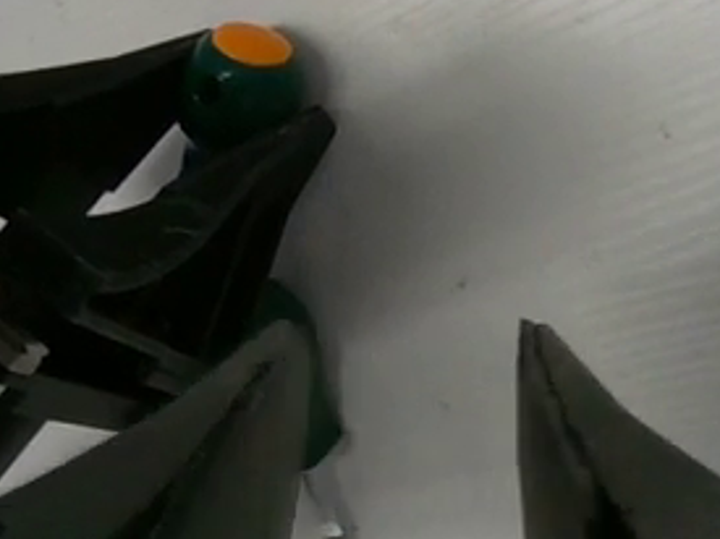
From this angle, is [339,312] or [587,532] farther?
[339,312]

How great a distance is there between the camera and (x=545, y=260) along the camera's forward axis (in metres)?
0.280

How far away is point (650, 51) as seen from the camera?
0.817 ft

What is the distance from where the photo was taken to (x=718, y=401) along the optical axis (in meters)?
0.267

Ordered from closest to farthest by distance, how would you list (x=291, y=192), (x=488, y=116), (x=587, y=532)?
(x=587, y=532)
(x=488, y=116)
(x=291, y=192)

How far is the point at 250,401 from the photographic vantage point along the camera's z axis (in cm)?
11.2

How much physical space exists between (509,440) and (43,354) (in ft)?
0.472

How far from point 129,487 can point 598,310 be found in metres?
0.207

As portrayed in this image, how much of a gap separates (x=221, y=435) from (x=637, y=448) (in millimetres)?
40

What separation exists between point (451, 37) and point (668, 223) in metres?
0.076

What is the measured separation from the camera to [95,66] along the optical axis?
27.4cm

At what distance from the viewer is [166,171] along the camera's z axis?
1.063ft

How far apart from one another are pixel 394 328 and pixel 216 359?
5.9 centimetres

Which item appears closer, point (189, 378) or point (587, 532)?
point (587, 532)

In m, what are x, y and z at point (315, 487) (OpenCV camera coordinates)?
(-0.014, 0.072, 0.345)

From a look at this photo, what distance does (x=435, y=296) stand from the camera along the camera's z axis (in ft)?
0.987

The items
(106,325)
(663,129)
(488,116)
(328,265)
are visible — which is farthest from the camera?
(328,265)

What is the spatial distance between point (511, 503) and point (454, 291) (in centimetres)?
6.8

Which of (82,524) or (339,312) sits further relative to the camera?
(339,312)

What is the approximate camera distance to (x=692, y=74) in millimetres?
245

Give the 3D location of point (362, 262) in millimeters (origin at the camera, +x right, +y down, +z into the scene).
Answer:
(1, -2, 310)

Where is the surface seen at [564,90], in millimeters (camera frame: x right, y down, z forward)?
(53, -47, 263)

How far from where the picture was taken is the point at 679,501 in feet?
0.268
